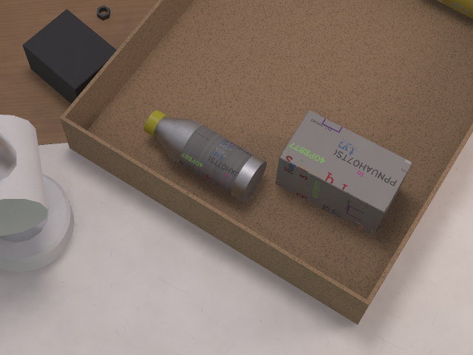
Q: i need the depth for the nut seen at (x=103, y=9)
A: 112.7 centimetres
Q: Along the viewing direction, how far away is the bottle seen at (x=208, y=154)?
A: 98.5 centimetres
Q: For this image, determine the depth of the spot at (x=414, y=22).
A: 113.1 centimetres
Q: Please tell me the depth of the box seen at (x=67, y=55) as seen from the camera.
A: 103.5 centimetres
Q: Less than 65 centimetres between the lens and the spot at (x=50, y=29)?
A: no
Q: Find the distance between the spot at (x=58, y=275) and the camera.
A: 97.7 centimetres
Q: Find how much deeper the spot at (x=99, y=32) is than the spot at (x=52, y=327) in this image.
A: 16.5 centimetres
